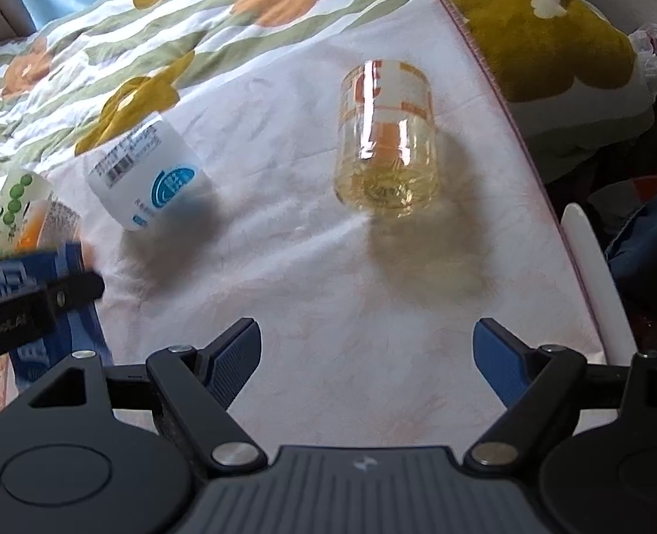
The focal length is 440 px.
Which is nearer to us in this shot, point (193, 235) or point (16, 99)? Answer in JSON.
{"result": "point (193, 235)"}
What distance is there between point (266, 325) and point (193, 235), in millimetres? No need to be exact. Answer in JSON.
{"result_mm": 95}
Need to know the nearer one: point (536, 312) or point (266, 325). Answer in JSON.
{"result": "point (536, 312)"}
